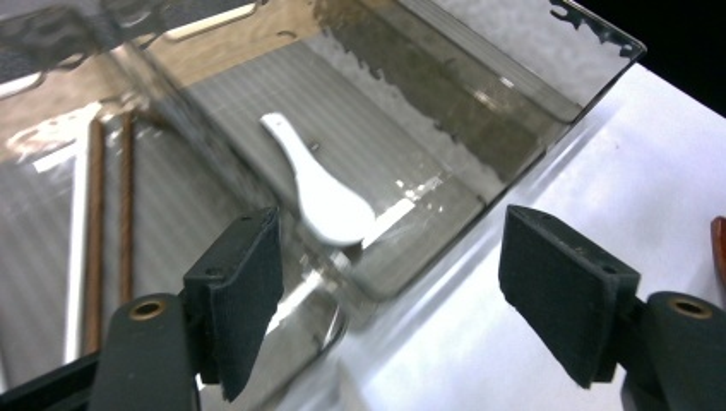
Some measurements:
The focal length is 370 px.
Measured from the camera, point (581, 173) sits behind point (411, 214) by 54 mm.
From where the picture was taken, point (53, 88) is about 257 mm away.
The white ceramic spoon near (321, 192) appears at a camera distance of 255 mm.
